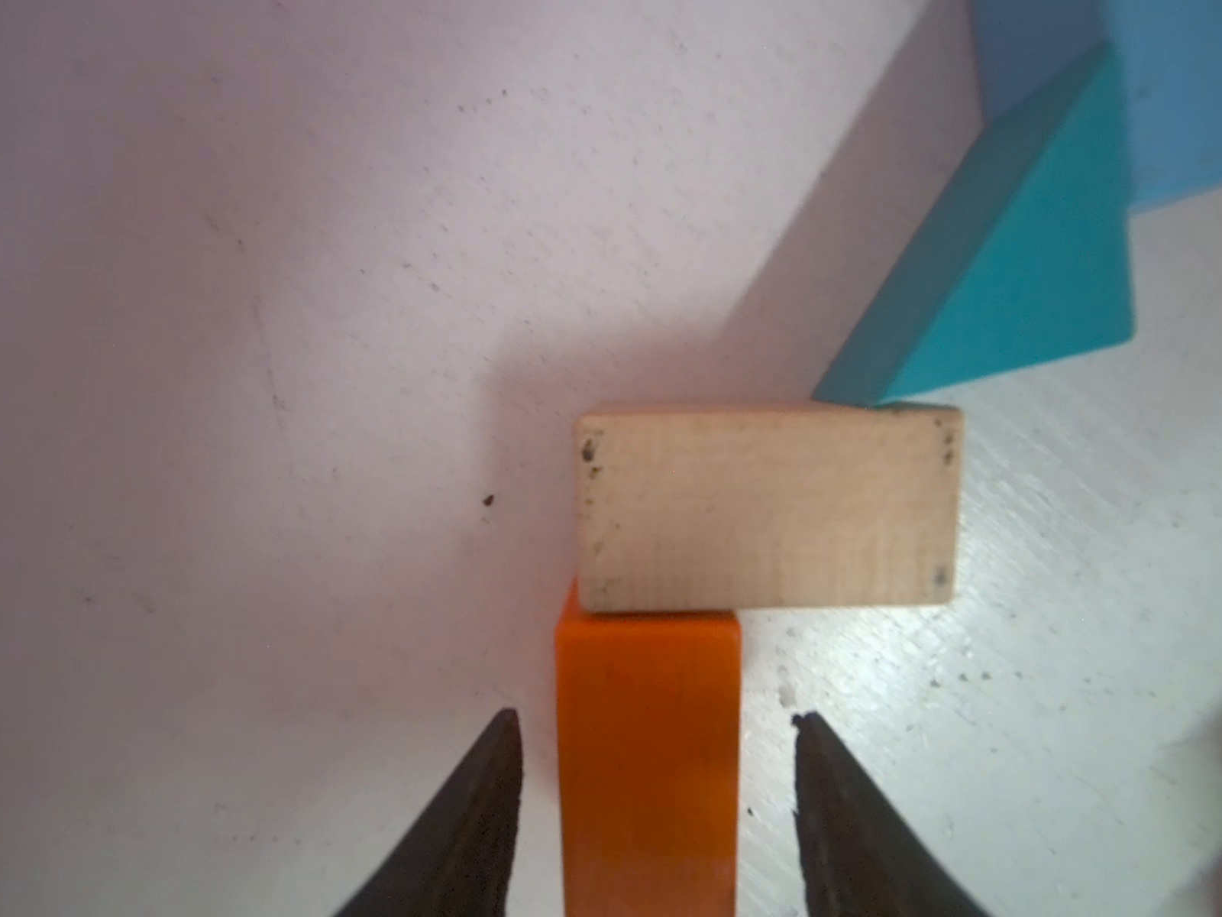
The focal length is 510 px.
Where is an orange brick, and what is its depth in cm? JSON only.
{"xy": [647, 792], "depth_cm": 8.4}
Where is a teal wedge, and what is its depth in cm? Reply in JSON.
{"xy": [1027, 277], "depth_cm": 7.3}
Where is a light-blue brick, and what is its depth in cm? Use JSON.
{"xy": [1219, 102], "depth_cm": 7.0}
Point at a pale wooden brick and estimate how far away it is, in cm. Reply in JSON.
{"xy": [767, 507], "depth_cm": 7.8}
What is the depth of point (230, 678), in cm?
11.0
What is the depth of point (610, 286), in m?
0.098
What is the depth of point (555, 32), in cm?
9.2
